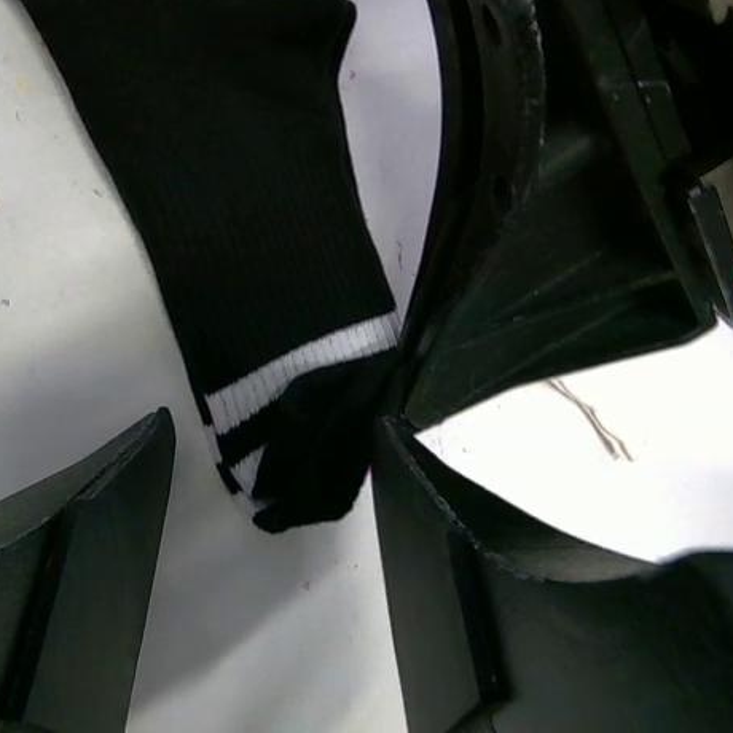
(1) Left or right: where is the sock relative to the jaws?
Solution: left
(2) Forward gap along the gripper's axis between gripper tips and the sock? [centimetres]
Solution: 8.1 cm
